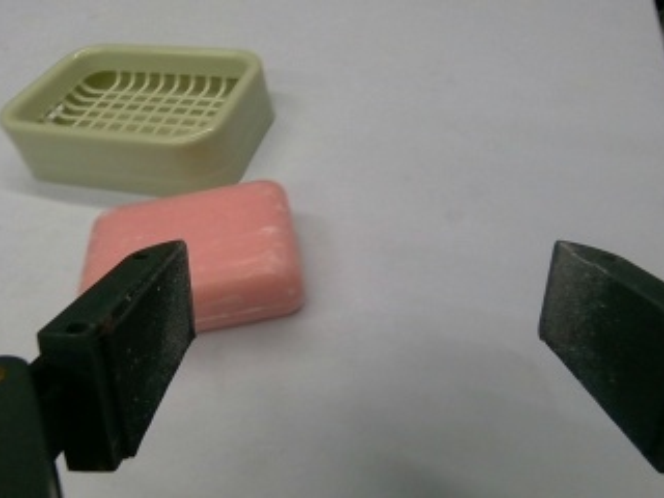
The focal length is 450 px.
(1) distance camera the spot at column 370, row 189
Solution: 21.3 cm
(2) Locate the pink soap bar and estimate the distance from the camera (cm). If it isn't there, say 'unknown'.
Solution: column 200, row 256, 15.5 cm
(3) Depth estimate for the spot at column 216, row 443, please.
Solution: 14.5 cm
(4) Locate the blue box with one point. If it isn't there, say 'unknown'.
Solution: unknown
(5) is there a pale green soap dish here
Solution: yep
